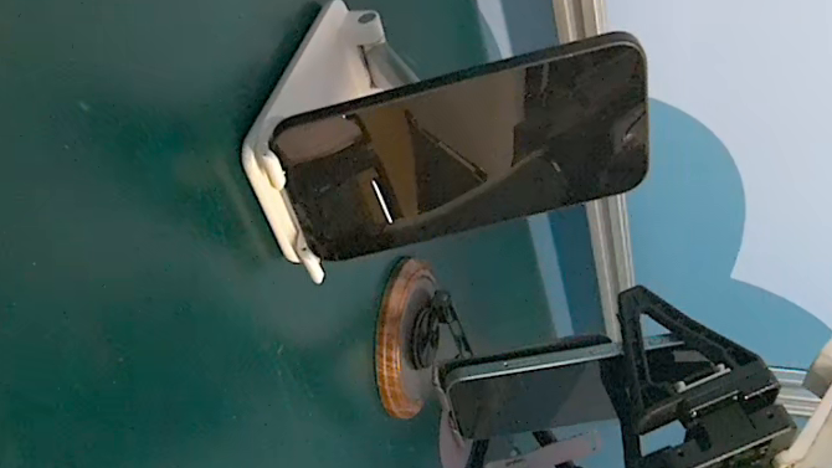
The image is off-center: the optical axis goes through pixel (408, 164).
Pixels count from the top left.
Q: Report the vector from the camera to the phone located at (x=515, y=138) as three numbers in centimetres, with axes x right, y down, z forward.
A: (4.6, -3.9, 31.2)
